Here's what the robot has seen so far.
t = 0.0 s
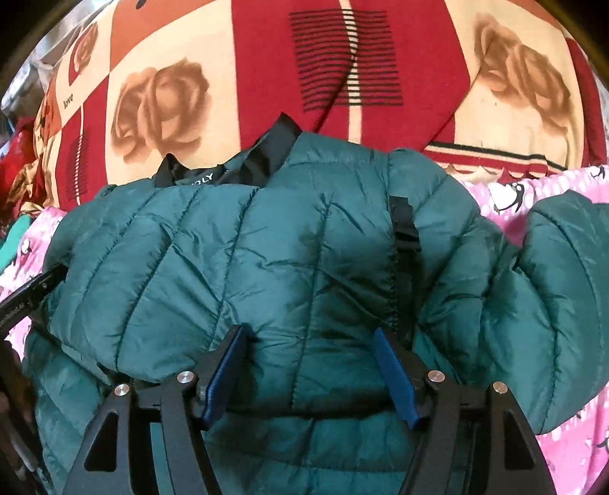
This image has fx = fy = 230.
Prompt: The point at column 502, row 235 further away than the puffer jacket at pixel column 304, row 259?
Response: Yes

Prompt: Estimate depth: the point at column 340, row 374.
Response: 9.8 centimeters

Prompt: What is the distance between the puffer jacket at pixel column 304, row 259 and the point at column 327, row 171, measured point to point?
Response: 8.8 centimeters

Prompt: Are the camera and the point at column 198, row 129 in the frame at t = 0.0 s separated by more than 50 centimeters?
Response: No

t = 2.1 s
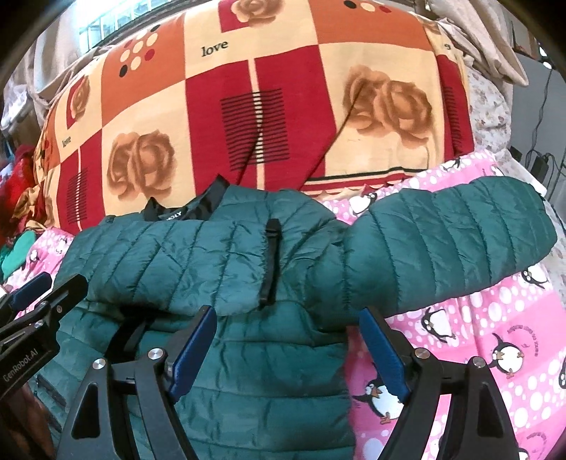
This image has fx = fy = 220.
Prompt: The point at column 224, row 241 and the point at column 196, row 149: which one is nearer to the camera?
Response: The point at column 224, row 241

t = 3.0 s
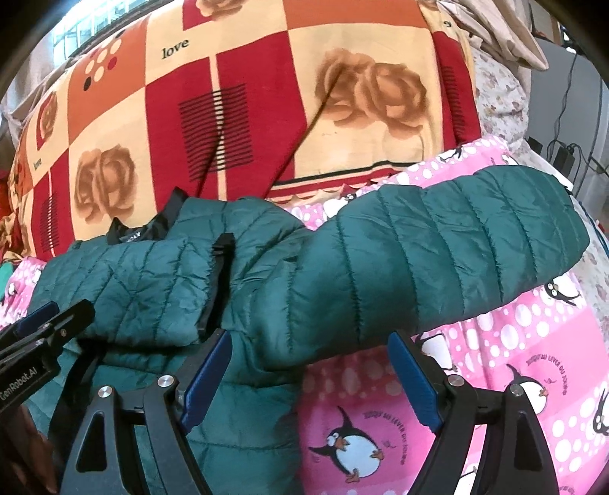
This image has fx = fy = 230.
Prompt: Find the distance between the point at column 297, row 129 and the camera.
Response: 29.1 centimeters

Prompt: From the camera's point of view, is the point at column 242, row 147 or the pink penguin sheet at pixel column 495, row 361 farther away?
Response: The point at column 242, row 147

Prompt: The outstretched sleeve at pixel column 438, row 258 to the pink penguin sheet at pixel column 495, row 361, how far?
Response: 12.1 centimeters

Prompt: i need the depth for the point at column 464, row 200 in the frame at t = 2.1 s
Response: 20.8 centimeters

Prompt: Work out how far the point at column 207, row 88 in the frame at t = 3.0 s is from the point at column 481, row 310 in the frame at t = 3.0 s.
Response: 44.1 centimeters

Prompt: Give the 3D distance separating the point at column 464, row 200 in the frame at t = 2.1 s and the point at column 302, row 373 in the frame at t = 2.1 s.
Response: 28.0 centimeters

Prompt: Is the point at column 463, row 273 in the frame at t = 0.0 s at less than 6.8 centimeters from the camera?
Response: No

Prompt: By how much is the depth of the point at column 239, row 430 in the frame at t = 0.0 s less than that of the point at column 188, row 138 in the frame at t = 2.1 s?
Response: 24.4 centimeters

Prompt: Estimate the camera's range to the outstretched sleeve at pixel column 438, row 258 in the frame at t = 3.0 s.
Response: 16.1 centimeters

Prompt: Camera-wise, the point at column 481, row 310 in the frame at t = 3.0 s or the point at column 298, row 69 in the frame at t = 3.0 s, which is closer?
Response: The point at column 481, row 310 in the frame at t = 3.0 s

